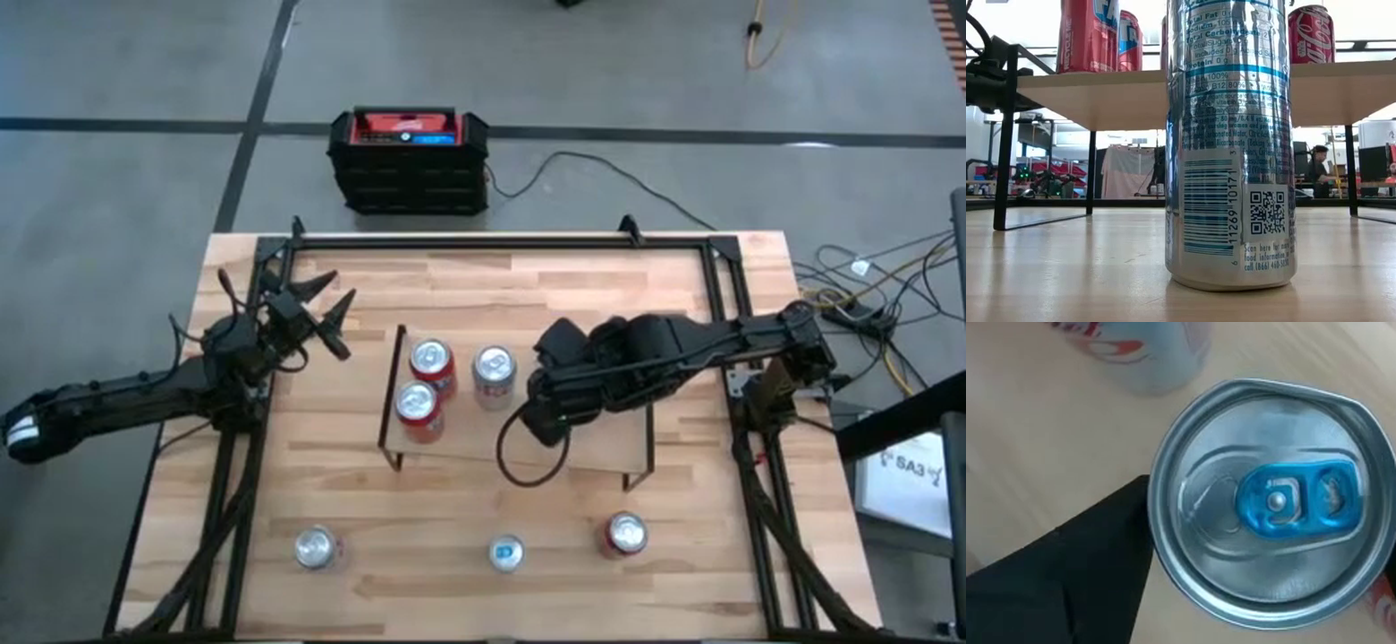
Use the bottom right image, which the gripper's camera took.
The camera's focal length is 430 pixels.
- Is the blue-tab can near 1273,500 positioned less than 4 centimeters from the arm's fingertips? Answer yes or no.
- Yes
